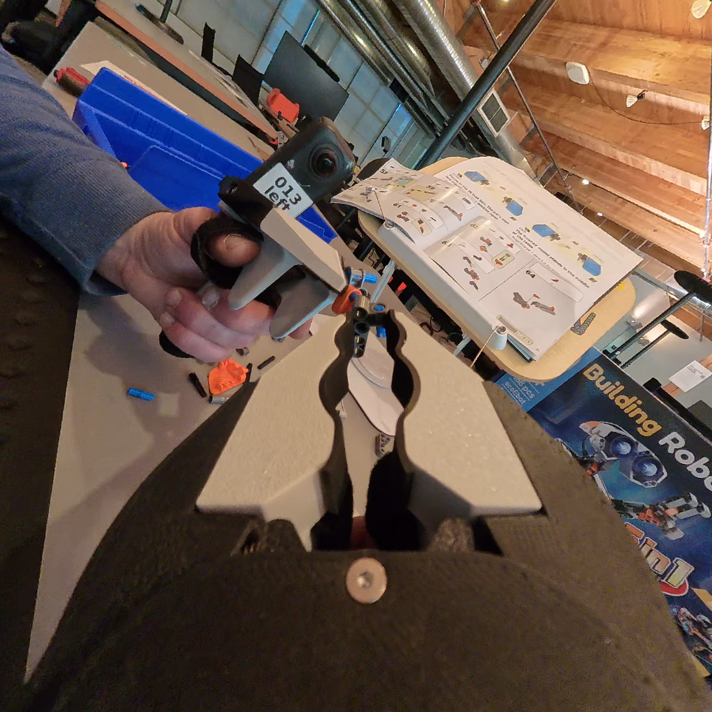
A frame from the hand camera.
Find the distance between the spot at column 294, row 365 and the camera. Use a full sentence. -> Seen from the camera, the spot at column 294, row 365 lies at a depth of 10.1 centimeters.
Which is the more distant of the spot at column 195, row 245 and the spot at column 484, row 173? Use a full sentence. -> From the camera's viewpoint, the farther of the spot at column 195, row 245 and the spot at column 484, row 173 is the spot at column 484, row 173.
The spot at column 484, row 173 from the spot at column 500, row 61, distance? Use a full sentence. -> The distance from the spot at column 484, row 173 to the spot at column 500, row 61 is 80.2 centimeters.
